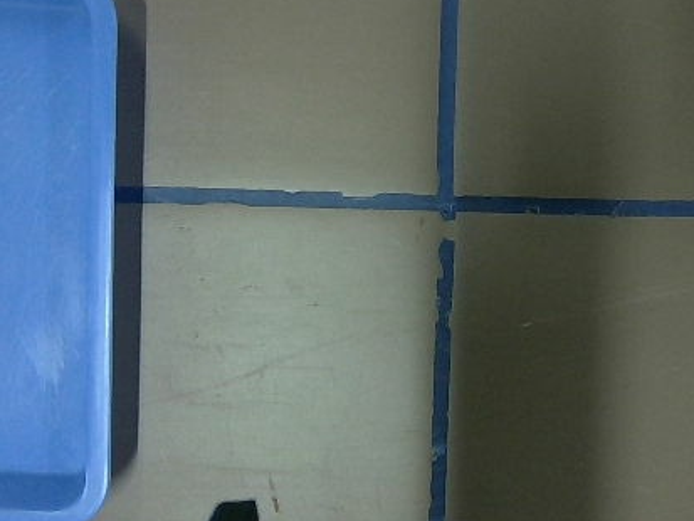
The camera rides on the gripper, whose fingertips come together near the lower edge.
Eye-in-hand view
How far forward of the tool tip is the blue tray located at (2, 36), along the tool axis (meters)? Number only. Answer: 0.304
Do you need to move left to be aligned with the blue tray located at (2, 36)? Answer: Yes
